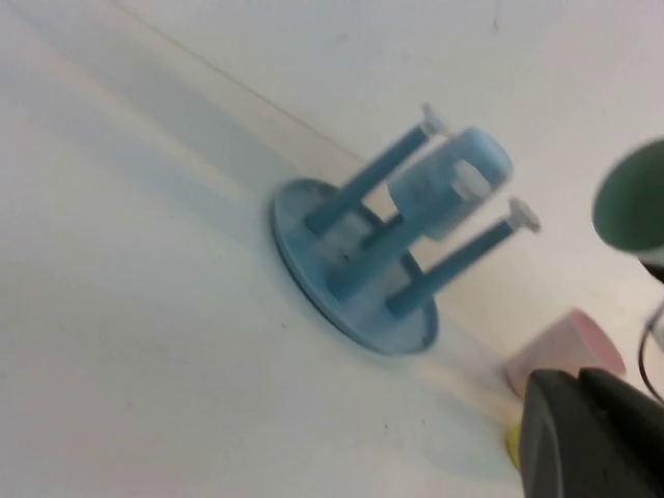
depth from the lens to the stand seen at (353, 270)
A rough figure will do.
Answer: 49cm
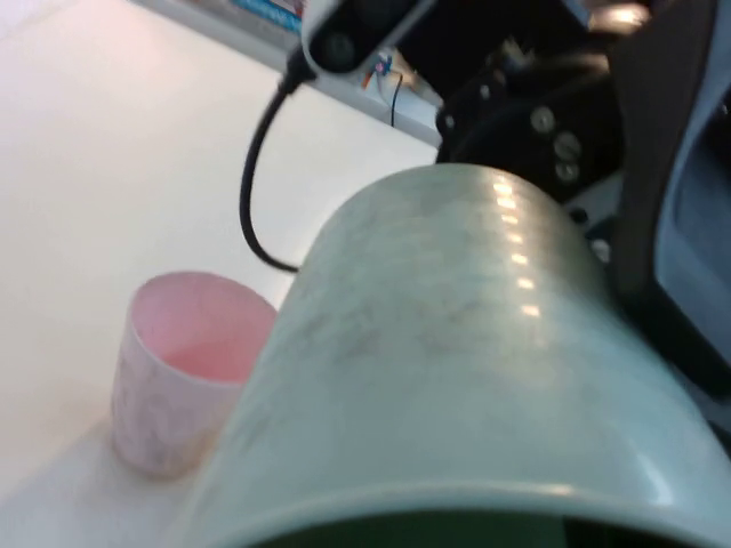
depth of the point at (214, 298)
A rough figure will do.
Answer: 38cm
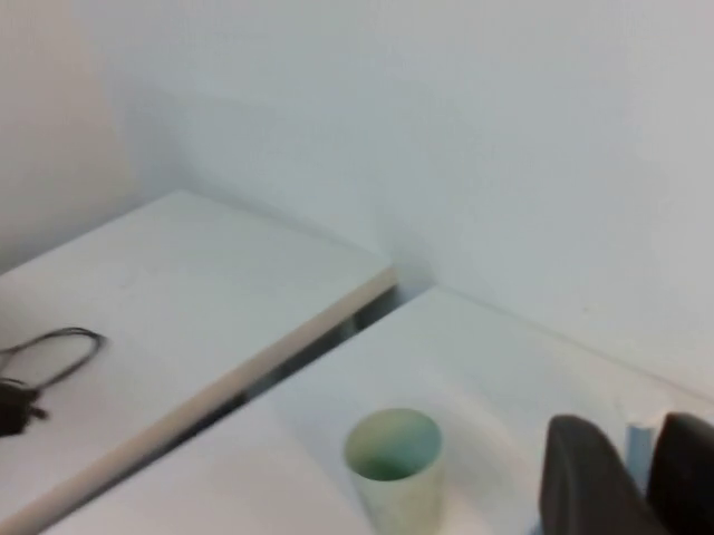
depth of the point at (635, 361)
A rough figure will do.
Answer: 66cm
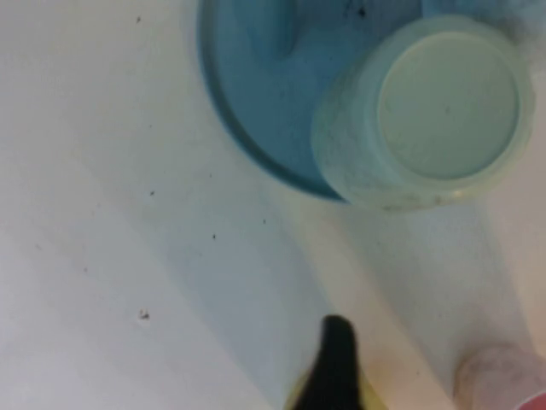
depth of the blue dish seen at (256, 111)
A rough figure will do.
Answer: 31cm
